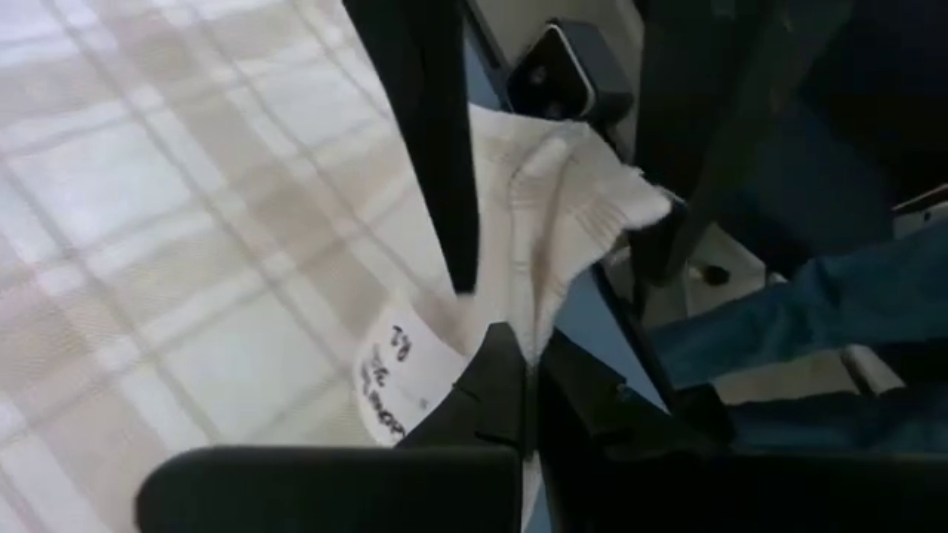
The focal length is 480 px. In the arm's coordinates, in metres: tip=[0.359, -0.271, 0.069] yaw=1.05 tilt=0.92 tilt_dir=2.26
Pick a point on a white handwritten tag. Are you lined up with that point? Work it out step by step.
White handwritten tag: at (409, 367)
Going straight down, the gripper lands at: (423, 413)
Offset right in the image ≈ -0.011 m
Offset up in the image ≈ 0.010 m
Image right, in the arm's axes = (cos(yaw), sin(yaw)) = (cos(1.05), sin(1.05)) = (0.498, 0.867)
Image up, in the arm's axes = (-sin(yaw), cos(yaw)) = (-0.867, 0.498)
Move = offset right × image right + offset up × image up = -0.011 × (0.498, 0.867) + 0.010 × (-0.867, 0.498) = (-0.014, -0.005) m
Target = tip + move = (0.359, -0.271) + (-0.014, -0.005) = (0.345, -0.276) m
Distance to move = √((-0.014)² + (-0.005)²) = 0.015 m
Lined up (within 0.02 m)? 0.015 < 0.02, so yes
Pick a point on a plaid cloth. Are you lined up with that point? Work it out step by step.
Plaid cloth: at (218, 234)
Going straight down, the gripper lands at: (423, 413)
Offset right in the image ≈ -0.076 m
Offset up in the image ≈ 0.053 m
Image right, in the arm's axes = (cos(yaw), sin(yaw)) = (cos(1.05), sin(1.05)) = (0.498, 0.867)
Image up, in the arm's axes = (-sin(yaw), cos(yaw)) = (-0.867, 0.498)
Move = offset right × image right + offset up × image up = -0.076 × (0.498, 0.867) + 0.053 × (-0.867, 0.498) = (-0.084, -0.039) m
Target = tip + move = (0.359, -0.271) + (-0.084, -0.039) = (0.275, -0.310) m
Distance to move = √((-0.084)² + (-0.039)²) = 0.093 m
Lined up (within 0.02 m)? 0.093 ≥ 0.02, so no
